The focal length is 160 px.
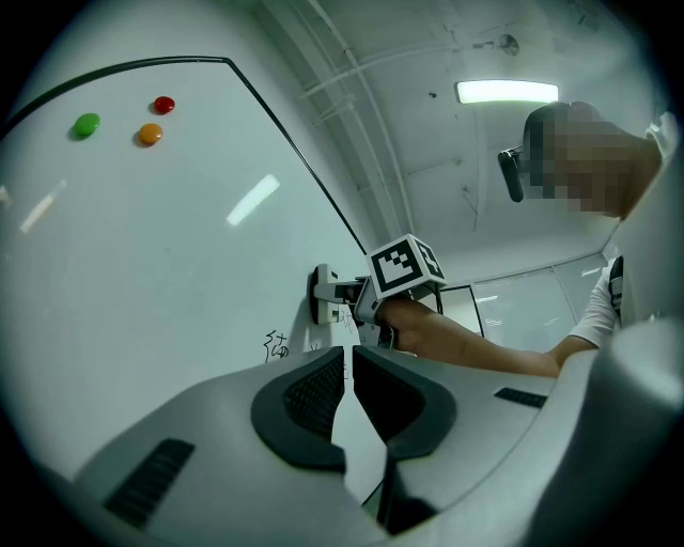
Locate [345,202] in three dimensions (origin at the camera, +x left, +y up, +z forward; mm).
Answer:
(-42, 751, 1688)

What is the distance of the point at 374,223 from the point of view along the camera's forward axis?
2656mm

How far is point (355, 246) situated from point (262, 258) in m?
0.362

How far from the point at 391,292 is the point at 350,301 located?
7.2 cm

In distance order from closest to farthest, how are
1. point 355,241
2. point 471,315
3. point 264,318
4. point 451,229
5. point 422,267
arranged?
point 422,267 < point 264,318 < point 355,241 < point 471,315 < point 451,229

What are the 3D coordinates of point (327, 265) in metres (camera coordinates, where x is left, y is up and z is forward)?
(0.027, 0.010, 0.299)

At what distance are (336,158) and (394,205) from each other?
114.7 centimetres

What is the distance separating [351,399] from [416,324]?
0.297 m

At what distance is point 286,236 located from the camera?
0.883 feet

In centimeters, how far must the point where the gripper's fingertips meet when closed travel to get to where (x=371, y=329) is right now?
10.3

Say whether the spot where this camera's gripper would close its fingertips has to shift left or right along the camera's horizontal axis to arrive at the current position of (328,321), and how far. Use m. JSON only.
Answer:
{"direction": "left", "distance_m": 0.031}

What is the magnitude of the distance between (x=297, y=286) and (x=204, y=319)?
0.153 m

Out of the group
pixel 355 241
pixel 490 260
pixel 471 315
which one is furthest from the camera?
pixel 490 260

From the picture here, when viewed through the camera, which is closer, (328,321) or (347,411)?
(328,321)

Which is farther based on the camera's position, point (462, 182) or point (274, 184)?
point (462, 182)

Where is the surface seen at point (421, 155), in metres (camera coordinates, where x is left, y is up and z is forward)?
(-1.030, 1.496, 1.703)

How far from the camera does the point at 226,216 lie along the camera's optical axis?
0.576 feet

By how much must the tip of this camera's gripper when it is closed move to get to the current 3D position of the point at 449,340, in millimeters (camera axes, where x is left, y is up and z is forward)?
(-121, -30, 54)

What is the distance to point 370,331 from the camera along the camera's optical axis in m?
0.206

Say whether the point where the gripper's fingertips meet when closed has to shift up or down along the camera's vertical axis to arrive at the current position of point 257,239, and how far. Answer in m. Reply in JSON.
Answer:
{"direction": "up", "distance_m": 0.098}

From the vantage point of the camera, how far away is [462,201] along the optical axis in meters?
2.081

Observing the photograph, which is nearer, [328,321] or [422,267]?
[422,267]

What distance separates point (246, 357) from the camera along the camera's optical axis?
0.164m

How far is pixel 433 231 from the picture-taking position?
2.500 m

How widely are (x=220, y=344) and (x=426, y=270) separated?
9.42 inches

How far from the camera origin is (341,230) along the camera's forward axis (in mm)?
468

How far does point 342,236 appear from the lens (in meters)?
0.463
